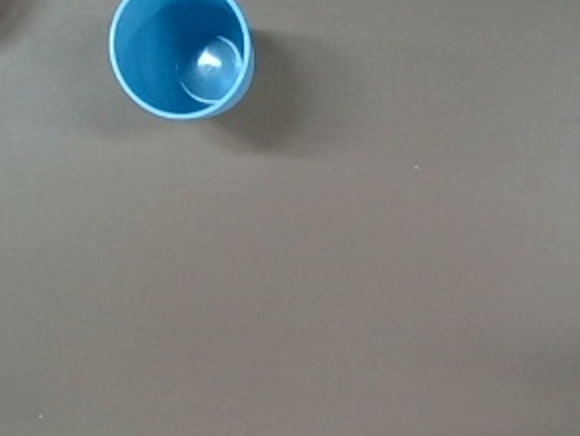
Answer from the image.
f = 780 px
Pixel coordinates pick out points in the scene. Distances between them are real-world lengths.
* **the spot at pixel 449,243 to the spot at pixel 321,237 dist:** 3.6 inches
* **depth to the spot at pixel 535,1:** 21.1 inches
* **camera range to the spot at pixel 449,243:** 21.8 inches
* **the spot at pixel 463,39 z-depth:** 21.3 inches
* **the spot at pixel 197,13 depth (from camera):** 20.0 inches
* **dist the spot at pixel 535,1 to the spot at pixel 563,409:** 11.4 inches
